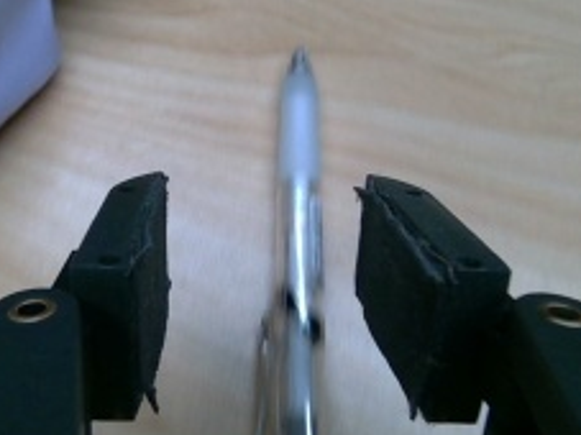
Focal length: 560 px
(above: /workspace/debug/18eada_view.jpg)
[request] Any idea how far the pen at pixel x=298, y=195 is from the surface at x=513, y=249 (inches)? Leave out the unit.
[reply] 2.3
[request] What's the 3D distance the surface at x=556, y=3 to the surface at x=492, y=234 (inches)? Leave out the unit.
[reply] 4.4
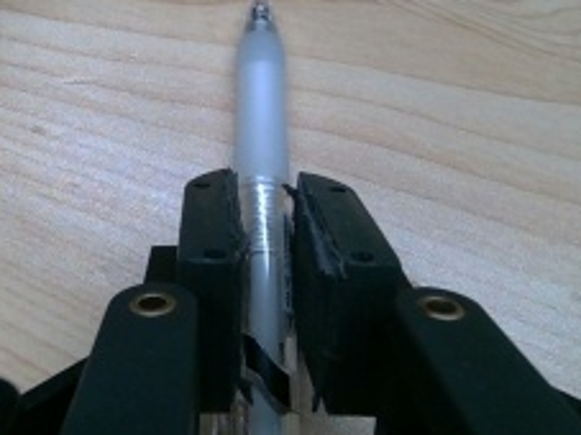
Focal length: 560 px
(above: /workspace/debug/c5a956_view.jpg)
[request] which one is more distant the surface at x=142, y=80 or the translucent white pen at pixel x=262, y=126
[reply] surface at x=142, y=80
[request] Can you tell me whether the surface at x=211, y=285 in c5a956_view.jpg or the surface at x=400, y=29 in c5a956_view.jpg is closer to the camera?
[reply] surface at x=211, y=285 in c5a956_view.jpg
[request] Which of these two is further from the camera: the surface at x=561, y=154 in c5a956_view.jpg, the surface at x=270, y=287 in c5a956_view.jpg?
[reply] surface at x=561, y=154 in c5a956_view.jpg
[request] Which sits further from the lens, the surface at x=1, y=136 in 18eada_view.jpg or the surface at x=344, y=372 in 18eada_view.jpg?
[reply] surface at x=1, y=136 in 18eada_view.jpg
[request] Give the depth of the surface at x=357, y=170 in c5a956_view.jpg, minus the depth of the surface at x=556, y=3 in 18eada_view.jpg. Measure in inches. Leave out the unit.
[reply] -3.5
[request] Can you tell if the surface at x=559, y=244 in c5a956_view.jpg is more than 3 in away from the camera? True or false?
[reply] True.
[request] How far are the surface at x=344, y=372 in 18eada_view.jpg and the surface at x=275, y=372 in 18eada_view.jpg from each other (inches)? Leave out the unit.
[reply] 0.6
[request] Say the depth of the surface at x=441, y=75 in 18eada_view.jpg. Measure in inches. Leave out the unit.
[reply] 7.4
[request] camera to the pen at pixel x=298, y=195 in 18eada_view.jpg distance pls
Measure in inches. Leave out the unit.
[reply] 6.1
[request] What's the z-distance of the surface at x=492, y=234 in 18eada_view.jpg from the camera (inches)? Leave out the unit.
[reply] 6.2
